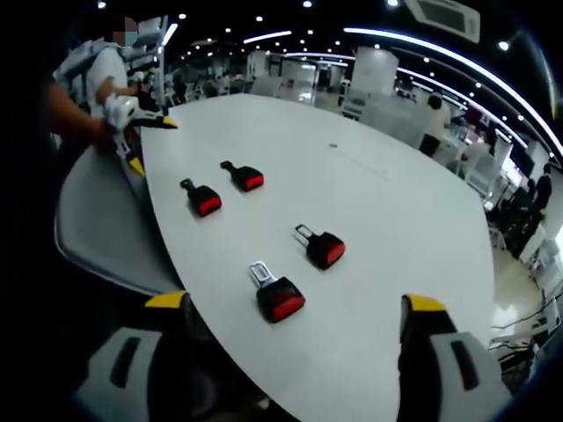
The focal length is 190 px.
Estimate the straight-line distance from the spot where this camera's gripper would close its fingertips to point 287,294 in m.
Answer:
0.098

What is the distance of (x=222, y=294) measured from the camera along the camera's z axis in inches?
8.97

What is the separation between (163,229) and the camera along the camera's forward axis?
0.969 feet

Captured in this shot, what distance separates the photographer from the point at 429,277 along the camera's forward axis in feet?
0.869

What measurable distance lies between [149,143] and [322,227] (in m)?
0.800

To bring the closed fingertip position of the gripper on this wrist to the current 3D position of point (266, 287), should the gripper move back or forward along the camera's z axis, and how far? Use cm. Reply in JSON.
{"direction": "forward", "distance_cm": 10.0}

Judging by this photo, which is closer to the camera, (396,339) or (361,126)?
(396,339)

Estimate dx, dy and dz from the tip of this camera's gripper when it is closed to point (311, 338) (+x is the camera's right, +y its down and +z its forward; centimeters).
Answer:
(2.6, 9.6, 7.0)

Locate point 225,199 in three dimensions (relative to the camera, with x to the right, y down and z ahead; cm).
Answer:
(-13.1, -3.2, 37.4)

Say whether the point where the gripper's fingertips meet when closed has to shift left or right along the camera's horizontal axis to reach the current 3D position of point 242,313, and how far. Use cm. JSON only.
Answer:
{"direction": "left", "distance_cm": 6.4}

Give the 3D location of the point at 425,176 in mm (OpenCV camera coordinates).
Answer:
(559, -155, 594)

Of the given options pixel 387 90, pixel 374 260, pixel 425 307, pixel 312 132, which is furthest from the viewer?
pixel 387 90

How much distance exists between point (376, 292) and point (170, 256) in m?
0.337

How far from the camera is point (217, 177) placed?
1.419 ft

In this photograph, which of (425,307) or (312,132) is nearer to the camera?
(425,307)

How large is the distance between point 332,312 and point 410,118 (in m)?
1.211

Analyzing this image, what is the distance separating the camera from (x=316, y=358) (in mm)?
175

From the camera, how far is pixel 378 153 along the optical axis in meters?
0.669

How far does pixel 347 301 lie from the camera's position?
237 millimetres

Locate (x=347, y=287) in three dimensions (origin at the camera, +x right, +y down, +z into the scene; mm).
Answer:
(90, 109, 254)

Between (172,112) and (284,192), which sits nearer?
(284,192)

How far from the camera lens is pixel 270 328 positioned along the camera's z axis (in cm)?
20.2

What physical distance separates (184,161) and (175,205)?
21.5cm

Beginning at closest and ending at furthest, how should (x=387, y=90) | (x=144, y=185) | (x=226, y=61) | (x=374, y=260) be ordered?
(x=374, y=260)
(x=144, y=185)
(x=387, y=90)
(x=226, y=61)

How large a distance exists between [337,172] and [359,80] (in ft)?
16.080

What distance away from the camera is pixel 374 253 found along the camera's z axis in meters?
0.304

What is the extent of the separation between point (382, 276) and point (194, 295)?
11.50 inches
